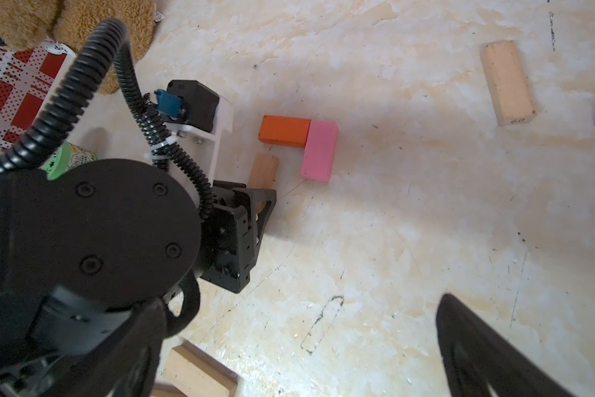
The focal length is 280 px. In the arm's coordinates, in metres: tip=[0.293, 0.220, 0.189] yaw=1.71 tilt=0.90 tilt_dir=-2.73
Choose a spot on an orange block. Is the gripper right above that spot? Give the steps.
Orange block: pixel (282, 130)
Where the gripper would land: (357, 297)
Offset right in the image: about -0.070 m
Offset up in the image: about 0.160 m
Image right, in the arm's axes = (cos(yaw), sin(yaw)) = (cos(1.71), sin(1.71)) = (-0.139, 0.990)
Image up, in the arm's axes = (-sin(yaw), cos(yaw)) = (-0.990, -0.139)
Move = offset right * image right + offset up * image up = -0.070 * (-0.139, 0.990) + 0.160 * (-0.990, -0.139) = (-0.149, -0.092) m
Goal = tip + move = (0.293, 0.220) + (-0.149, -0.092) = (0.144, 0.128) m
Length of the move = sqrt((-0.149)^2 + (-0.092)^2) = 0.175 m
Lined up (within 0.02 m)? 0.175 >= 0.02, so no
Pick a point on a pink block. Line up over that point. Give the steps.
Pink block: pixel (323, 130)
Where the gripper would land: (357, 297)
Offset right in the image: about -0.023 m
Offset up in the image: about 0.153 m
Image right, in the arm's axes = (cos(yaw), sin(yaw)) = (cos(1.71), sin(1.71)) = (-0.139, 0.990)
Image up, in the arm's axes = (-sin(yaw), cos(yaw)) = (-0.990, -0.139)
Move = offset right * image right + offset up * image up = -0.023 * (-0.139, 0.990) + 0.153 * (-0.990, -0.139) = (-0.148, -0.044) m
Goal = tip + move = (0.293, 0.220) + (-0.148, -0.044) = (0.145, 0.176) m
Length of the move = sqrt((-0.148)^2 + (-0.044)^2) = 0.154 m
Lined up to begin with (within 0.02 m)? 0.154 >= 0.02, so no
